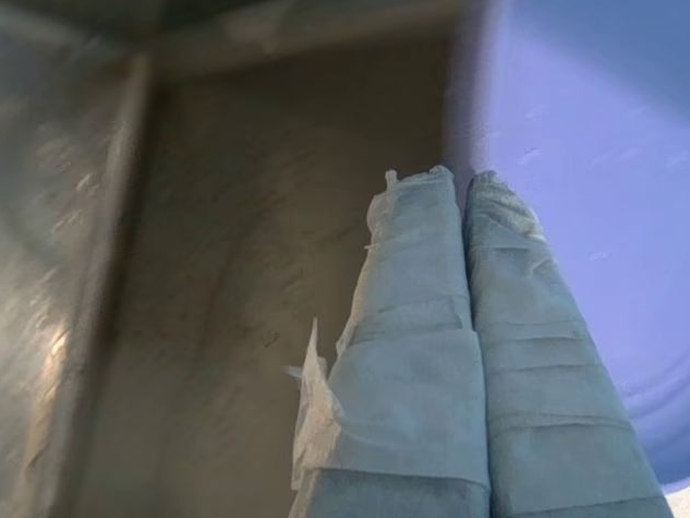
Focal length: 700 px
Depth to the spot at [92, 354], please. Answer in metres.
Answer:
0.346 metres.
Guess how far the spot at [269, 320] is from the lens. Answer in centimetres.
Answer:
Approximately 24.7 centimetres.
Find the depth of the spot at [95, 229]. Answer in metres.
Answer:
I'd estimate 0.343 metres.
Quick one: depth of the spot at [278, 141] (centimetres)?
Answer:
Roughly 25.5 centimetres from the viewpoint.
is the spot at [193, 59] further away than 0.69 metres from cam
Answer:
No
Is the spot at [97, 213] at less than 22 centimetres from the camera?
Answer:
No
